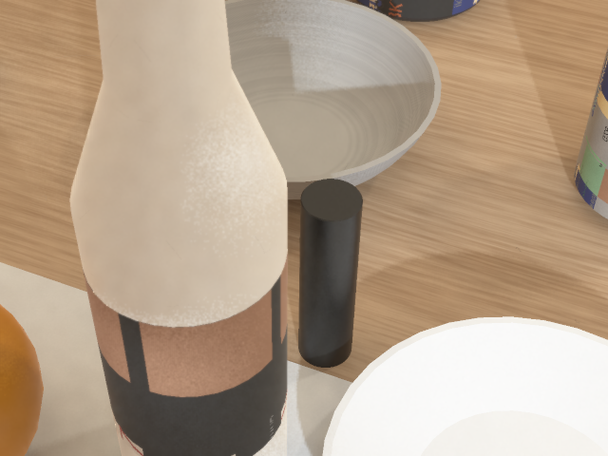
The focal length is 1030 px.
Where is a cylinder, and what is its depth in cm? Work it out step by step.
Location: (328, 270)
Edge pixels: (299, 272), (356, 273)
Size in the image = √((356 - 299)² + (273 - 272)²) = 57 px
True size ≈ 2.1 cm
Depth = focal length · true size / size in the image = 1030 · 2.1 / 57 = 37.9 cm
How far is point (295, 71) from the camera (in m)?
0.535
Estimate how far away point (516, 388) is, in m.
0.398
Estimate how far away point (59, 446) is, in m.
0.387
